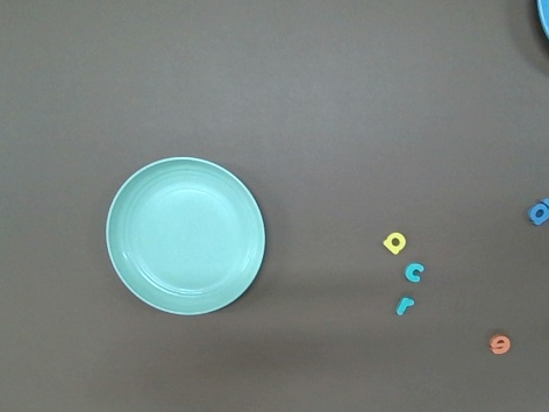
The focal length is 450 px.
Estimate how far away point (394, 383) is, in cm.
62.7
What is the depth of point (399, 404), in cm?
63.3
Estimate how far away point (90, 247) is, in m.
0.588
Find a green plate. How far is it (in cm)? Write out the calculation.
Pixel: (185, 238)
Edge pixels: (106, 236), (265, 236)
Span in pixels = 265 - 106 = 159 px
True span ≈ 19.9 cm
Distance from the camera = focal length · true span / span in pixels = 450 · 19.9 / 159 = 56.3 cm
